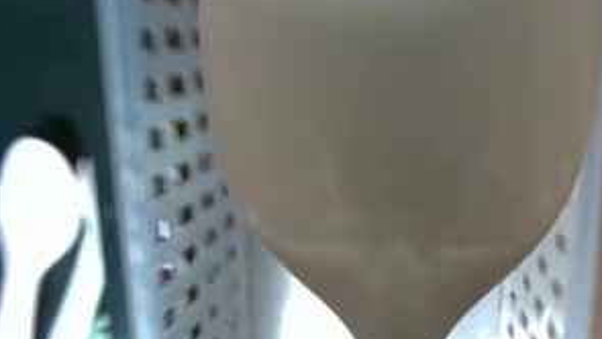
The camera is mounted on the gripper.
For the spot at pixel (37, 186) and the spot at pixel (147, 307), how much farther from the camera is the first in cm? Around 8.1 centimetres, I think.
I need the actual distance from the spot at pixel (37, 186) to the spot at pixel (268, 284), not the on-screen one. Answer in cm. They're about 9.7 centimetres apart.
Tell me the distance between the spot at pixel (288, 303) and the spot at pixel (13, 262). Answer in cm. I'd say 11.2 centimetres.
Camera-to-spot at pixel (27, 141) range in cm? Roughly 26.9 centimetres from the viewpoint.
